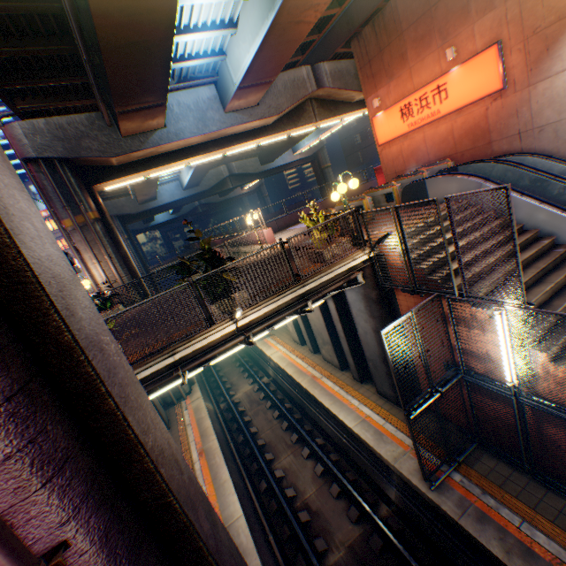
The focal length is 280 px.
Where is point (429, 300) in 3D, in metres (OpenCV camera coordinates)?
(3.68, 0.43, 7.12)

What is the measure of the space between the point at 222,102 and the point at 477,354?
16236 millimetres

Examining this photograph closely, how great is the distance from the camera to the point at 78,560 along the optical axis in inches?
103

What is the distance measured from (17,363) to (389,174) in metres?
18.8

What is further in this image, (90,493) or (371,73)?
(371,73)

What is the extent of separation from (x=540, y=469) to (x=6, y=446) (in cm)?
1000

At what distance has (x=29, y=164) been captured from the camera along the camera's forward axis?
12883 mm

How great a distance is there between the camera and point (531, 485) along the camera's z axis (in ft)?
22.7

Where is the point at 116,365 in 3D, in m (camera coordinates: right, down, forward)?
(-2.33, 1.16, 3.95)

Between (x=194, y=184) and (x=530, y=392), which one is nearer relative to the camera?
(x=530, y=392)

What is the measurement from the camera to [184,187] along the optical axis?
111 feet

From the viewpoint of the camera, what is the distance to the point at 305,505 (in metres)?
9.66

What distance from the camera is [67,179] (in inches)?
518

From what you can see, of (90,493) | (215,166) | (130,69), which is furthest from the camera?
(215,166)

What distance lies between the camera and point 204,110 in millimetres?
15070

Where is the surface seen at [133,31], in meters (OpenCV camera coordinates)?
(-4.03, -6.76, 7.60)

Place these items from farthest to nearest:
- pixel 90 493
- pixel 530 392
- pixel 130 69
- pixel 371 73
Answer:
1. pixel 371 73
2. pixel 130 69
3. pixel 530 392
4. pixel 90 493

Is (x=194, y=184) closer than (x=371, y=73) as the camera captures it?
No

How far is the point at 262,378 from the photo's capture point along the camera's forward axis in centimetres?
1780

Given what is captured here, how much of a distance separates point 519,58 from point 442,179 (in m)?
5.36

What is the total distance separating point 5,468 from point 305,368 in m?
13.5

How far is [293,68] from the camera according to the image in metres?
17.2

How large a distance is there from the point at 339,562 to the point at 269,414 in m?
7.11
